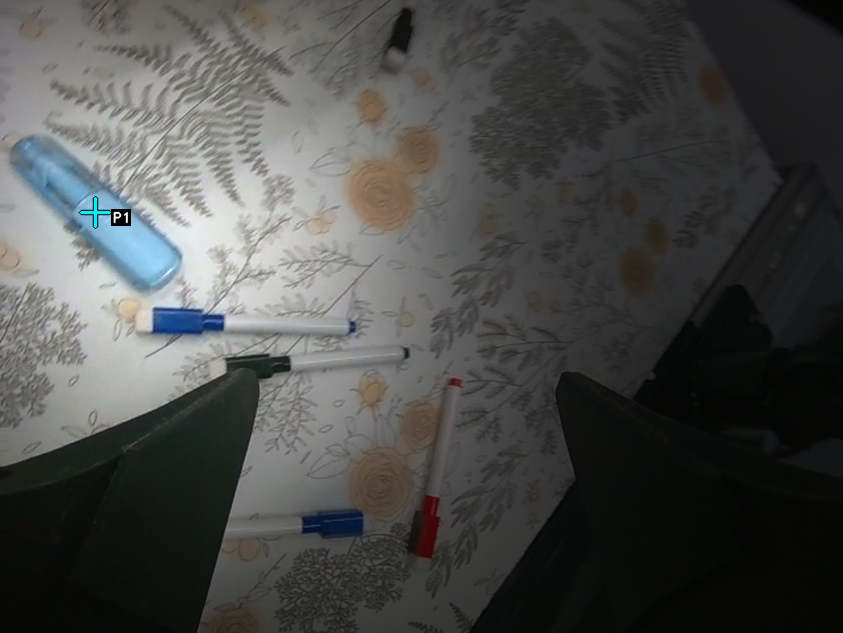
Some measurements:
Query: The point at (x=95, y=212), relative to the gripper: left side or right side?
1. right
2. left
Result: 2
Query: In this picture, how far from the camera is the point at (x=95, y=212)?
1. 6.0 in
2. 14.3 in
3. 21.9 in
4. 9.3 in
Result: 4
